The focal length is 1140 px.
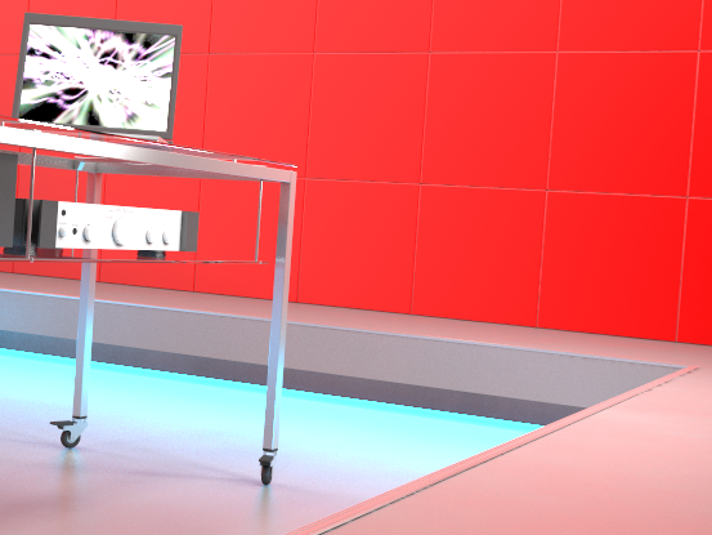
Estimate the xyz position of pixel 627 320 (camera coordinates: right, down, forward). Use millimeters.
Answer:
(952, 185, 3993)

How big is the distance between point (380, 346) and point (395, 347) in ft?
0.17

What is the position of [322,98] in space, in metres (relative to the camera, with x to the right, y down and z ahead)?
(-0.13, -0.67, 4.54)

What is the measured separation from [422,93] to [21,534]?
2758 millimetres

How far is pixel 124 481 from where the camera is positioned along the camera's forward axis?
7.88 ft

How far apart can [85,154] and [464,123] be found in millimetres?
2590

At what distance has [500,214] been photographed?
420cm

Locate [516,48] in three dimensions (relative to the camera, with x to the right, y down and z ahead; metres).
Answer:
(0.59, -0.80, 4.18)

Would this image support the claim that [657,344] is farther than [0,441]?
Yes

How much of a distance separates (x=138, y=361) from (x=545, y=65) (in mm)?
1836

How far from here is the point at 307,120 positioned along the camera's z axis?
457cm

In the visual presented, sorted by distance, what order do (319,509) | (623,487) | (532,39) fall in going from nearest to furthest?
(623,487) → (319,509) → (532,39)

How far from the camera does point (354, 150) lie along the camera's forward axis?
14.7 feet

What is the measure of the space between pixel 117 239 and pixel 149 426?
117cm

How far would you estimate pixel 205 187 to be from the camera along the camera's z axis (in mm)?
4787

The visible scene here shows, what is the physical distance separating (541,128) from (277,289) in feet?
6.42

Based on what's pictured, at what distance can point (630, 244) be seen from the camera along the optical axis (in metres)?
3.99

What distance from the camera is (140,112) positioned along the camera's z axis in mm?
2430

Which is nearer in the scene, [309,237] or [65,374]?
[65,374]

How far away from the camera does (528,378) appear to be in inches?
131

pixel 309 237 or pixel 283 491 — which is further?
pixel 309 237

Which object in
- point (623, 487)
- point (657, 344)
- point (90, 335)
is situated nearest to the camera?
point (623, 487)

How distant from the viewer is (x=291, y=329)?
3680 millimetres
